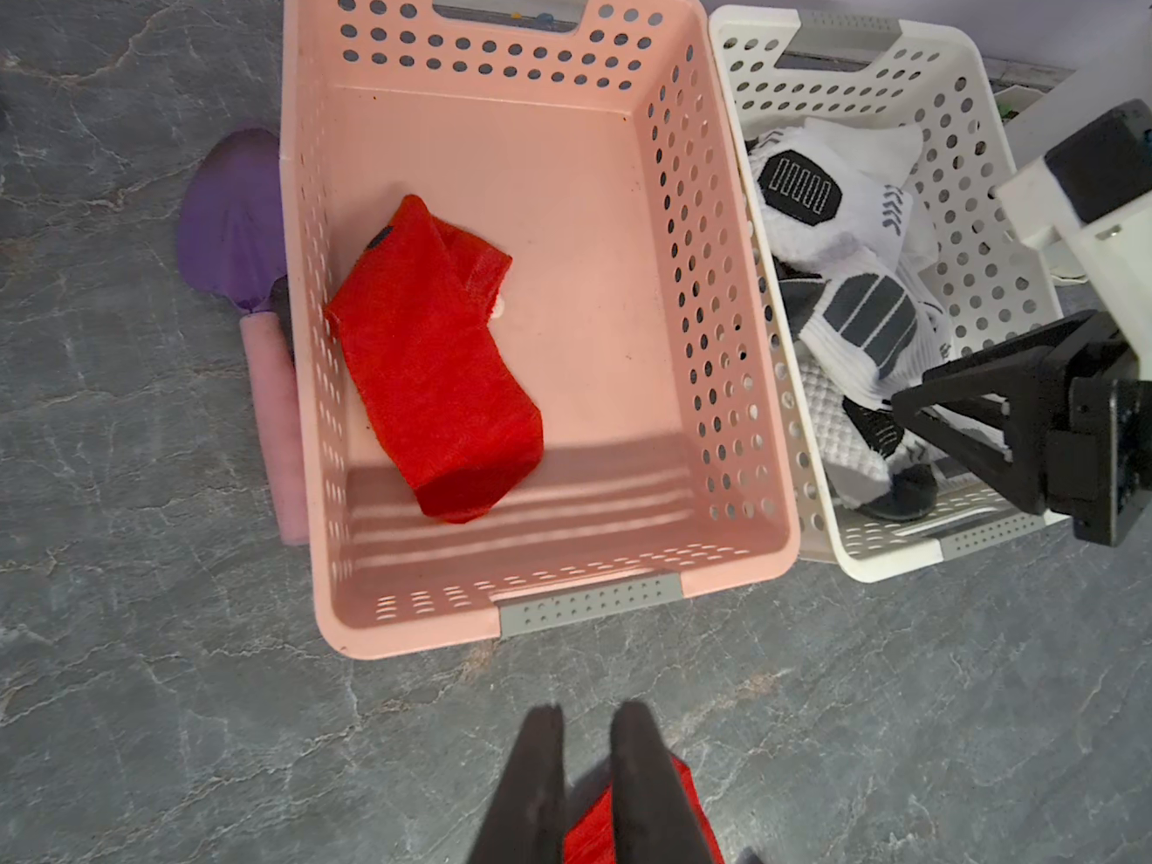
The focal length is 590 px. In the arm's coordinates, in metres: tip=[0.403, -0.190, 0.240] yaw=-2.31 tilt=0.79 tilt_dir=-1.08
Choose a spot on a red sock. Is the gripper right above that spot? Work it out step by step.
Red sock: pixel (456, 419)
Going straight down, the gripper lands at: (459, 645)
Offset right in the picture ≈ 0.002 m
Offset up in the picture ≈ 0.098 m
Picture right, in the arm's axes = (cos(yaw), sin(yaw)) = (cos(-2.31), sin(-2.31)) = (-0.674, -0.739)
Picture up, in the arm's axes = (-sin(yaw), cos(yaw)) = (0.739, -0.674)
Move = offset right × picture right + offset up × picture up = 0.002 × (-0.674, -0.739) + 0.098 × (0.739, -0.674) = (0.071, -0.068) m
Target = tip + move = (0.403, -0.190) + (0.071, -0.068) = (0.474, -0.258) m
Distance to move = √(0.071² + (-0.068)²) = 0.098 m
Lined up (within 0.02 m)? 0.098 ≥ 0.02, so no
